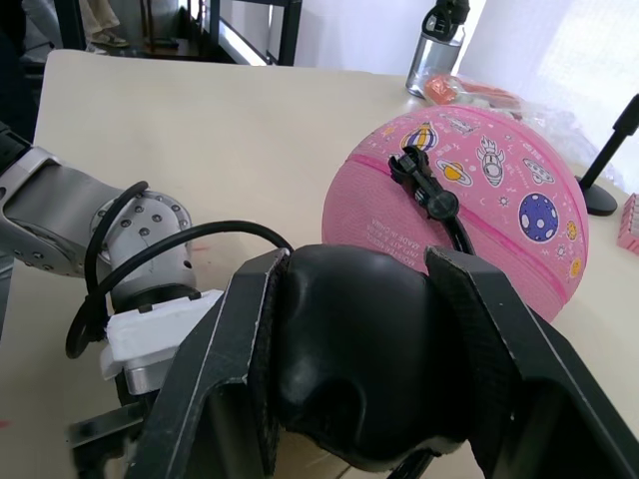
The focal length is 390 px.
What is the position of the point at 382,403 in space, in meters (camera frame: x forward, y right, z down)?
(0.065, 0.010, 0.028)

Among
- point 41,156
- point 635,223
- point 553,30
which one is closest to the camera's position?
point 41,156

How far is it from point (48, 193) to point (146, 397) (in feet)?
0.445

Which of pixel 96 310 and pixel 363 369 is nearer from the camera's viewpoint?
pixel 363 369

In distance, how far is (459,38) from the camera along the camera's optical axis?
29.81 inches

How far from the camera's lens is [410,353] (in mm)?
70

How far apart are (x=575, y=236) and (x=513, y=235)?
48 mm

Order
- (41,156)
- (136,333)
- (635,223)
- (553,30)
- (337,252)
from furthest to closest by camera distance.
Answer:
(553,30) > (635,223) > (41,156) > (136,333) > (337,252)

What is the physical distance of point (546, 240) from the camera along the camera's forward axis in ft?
0.703

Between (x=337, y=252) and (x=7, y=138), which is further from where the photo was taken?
(x=7, y=138)

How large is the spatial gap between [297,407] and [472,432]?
3.3 cm

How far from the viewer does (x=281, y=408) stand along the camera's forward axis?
0.216ft

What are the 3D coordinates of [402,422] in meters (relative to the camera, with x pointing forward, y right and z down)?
(0.064, 0.014, 0.031)

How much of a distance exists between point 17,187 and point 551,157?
312 mm

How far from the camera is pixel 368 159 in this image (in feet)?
0.814

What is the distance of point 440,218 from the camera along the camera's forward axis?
0.186 meters

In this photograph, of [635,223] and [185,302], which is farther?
[635,223]

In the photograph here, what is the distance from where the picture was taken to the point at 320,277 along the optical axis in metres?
0.080

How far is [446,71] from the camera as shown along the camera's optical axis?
2.570 feet

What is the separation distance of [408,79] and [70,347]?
80.5 centimetres

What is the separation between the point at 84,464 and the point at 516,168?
0.258 meters

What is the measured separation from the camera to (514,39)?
838mm

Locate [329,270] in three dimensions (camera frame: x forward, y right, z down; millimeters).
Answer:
(81, 2, 8)
